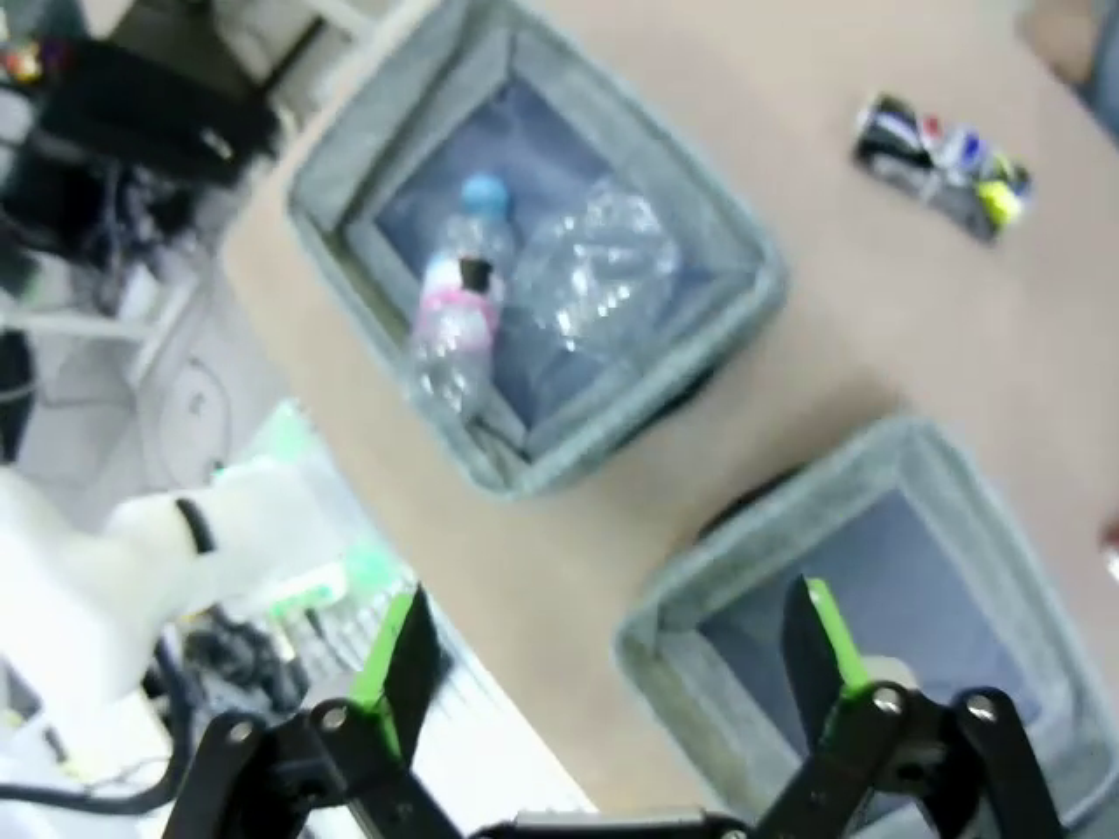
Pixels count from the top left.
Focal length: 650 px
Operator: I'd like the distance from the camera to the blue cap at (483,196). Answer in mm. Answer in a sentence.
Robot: Seen from the camera, the blue cap at (483,196) lies at a depth of 406 mm.
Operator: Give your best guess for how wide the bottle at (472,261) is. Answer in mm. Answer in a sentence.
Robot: For the bottle at (472,261), the width is 48 mm.
